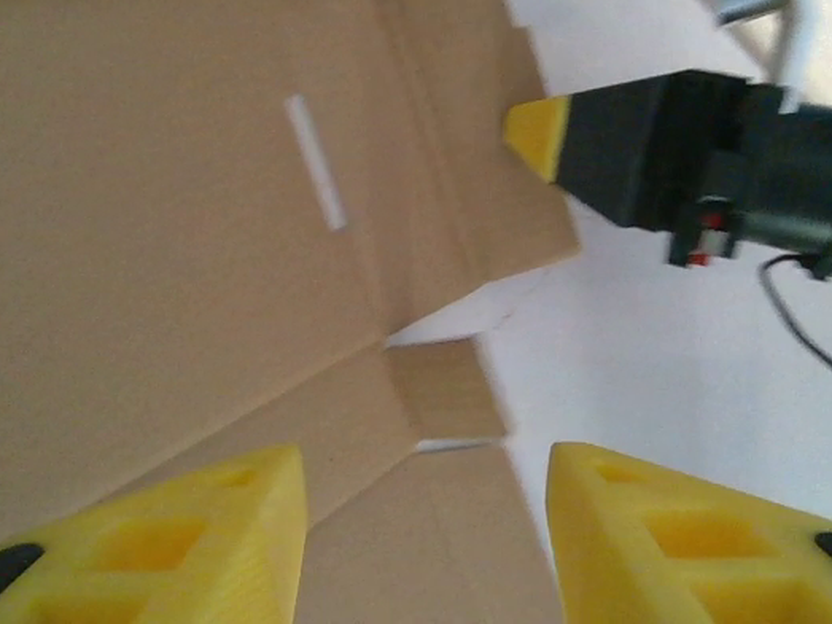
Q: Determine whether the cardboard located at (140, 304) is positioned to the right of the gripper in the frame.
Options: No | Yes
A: No
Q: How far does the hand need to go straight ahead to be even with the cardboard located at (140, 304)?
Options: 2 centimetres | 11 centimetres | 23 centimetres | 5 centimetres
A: 11 centimetres
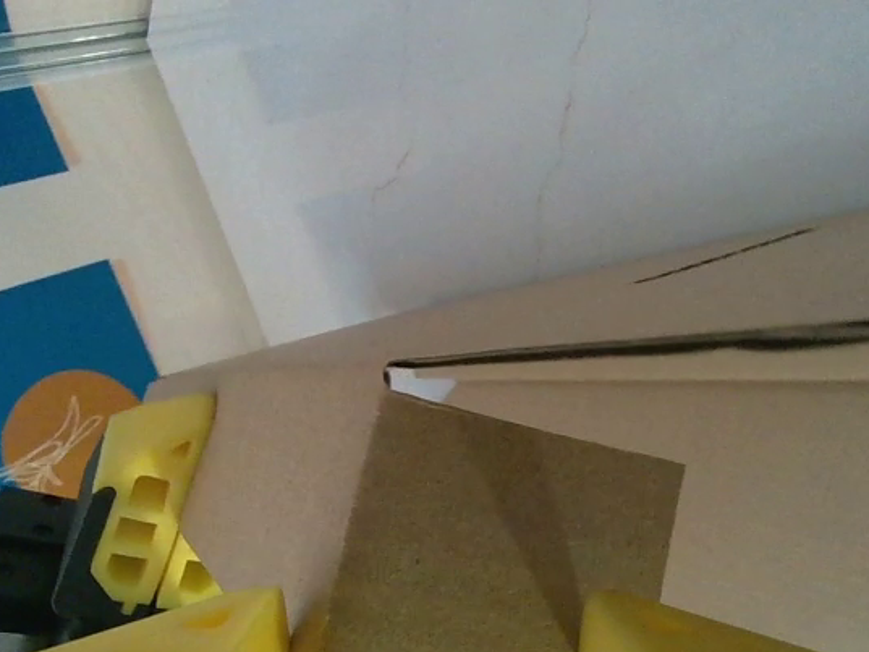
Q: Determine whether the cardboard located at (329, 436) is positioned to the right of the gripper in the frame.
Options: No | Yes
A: No
